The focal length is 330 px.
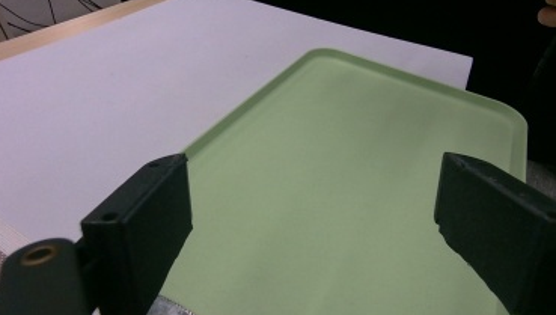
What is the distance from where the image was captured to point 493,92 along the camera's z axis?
3.068 feet

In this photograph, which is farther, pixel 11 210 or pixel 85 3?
pixel 85 3

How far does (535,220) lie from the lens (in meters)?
0.064

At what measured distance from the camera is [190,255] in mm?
232

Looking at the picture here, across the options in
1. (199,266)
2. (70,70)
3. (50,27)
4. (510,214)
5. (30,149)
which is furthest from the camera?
(50,27)

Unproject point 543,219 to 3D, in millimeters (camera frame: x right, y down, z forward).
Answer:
(52, 12, 62)

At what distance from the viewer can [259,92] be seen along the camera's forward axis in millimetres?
375

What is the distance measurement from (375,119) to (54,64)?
0.395 metres

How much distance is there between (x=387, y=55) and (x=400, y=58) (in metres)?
0.019

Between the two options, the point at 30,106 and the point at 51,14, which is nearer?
the point at 30,106

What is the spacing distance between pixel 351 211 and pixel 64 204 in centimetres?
22.8

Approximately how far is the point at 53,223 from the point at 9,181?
66mm

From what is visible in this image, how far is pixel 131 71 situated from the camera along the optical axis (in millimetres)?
406

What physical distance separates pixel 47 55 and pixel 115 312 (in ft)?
1.530

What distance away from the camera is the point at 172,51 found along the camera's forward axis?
45.2cm

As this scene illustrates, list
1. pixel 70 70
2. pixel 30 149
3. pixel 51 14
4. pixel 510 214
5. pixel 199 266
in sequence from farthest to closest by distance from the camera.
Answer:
pixel 51 14 → pixel 70 70 → pixel 30 149 → pixel 199 266 → pixel 510 214

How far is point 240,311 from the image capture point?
0.208 m

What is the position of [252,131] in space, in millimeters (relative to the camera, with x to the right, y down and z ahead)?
(-26, -27, 335)

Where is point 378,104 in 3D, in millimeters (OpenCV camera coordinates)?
(120, -63, 384)

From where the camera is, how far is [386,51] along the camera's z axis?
49.3cm

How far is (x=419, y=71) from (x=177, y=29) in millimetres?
368

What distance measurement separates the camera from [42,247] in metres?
0.066

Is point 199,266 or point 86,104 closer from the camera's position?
point 199,266
